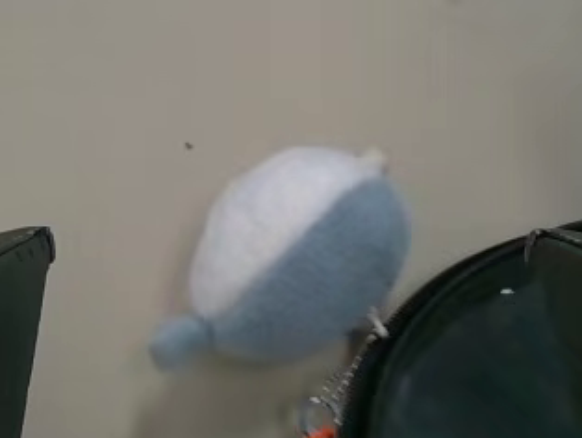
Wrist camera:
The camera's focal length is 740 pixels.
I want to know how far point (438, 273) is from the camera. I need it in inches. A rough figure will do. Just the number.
10
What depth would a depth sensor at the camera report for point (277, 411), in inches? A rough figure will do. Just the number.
10
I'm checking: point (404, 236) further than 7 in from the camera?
Yes
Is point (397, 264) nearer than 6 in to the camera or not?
No
